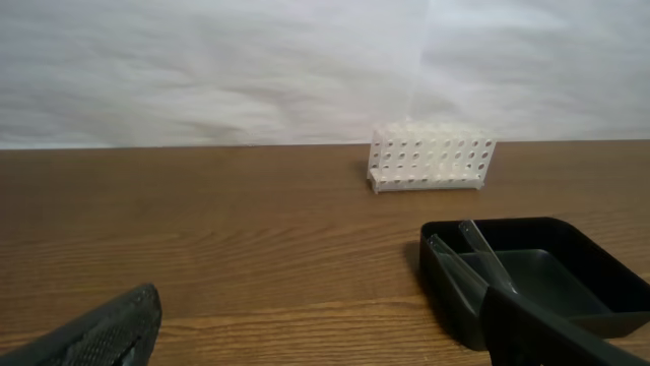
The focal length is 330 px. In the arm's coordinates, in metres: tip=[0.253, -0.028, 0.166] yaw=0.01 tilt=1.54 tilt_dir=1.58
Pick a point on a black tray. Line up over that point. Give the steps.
Black tray: pixel (565, 272)
Going straight down, the gripper lands: below the picture
Error right in the picture ≈ 0.269 m
Error up in the picture ≈ 0.223 m
Picture right, in the arm's axes = (cos(yaw), sin(yaw)) = (cos(0.01), sin(0.01)) = (1.000, 0.010)
Picture up, in the arm's axes = (-sin(yaw), cos(yaw)) = (-0.010, 1.000)
Move = error right · picture right + error up · picture up = 0.269 · (1.000, 0.010) + 0.223 · (-0.010, 1.000) = (0.267, 0.226) m
Target = tip + move = (0.253, -0.028) + (0.267, 0.226) = (0.520, 0.198) m
Length of the move = √(0.267² + 0.226²) = 0.350 m
Already lined up (within 0.02 m)? 0.350 ≥ 0.02, so no
